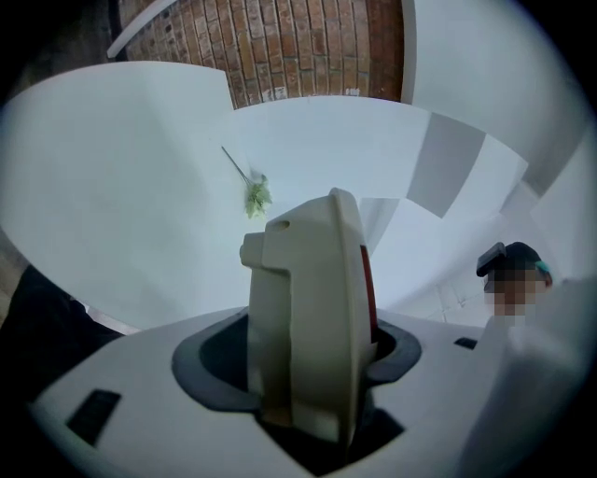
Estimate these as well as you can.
<question>what is distance of pixel (318, 171) to the camera
Measure in cm.</question>
<answer>55.0</answer>
<question>Give the depth of pixel (209, 248) relative to the camera. Measure in cm.</question>
<answer>32.4</answer>
<question>Distance of the small green sprig near (256, 194) from the lens? Measure in cm.</question>
<answer>53.2</answer>
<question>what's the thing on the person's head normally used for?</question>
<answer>covering the head and shading the eyes</answer>
<question>Answer this for the image: pixel (263, 161) closer to the camera than pixel (197, 217)? Return a boolean.</question>
<answer>False</answer>
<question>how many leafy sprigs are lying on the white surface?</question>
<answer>just one</answer>
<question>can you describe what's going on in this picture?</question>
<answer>it's a wide fisheye view over a big pale surface, with a bulky off-white device in the middle and a leafy sprig lying beyond it. a person in a dark cap with a blurred face is off to the right. there's reddish brickwork along the top and the corners are dark.</answer>
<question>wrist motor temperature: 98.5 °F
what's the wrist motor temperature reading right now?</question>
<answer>98.5 °F</answer>
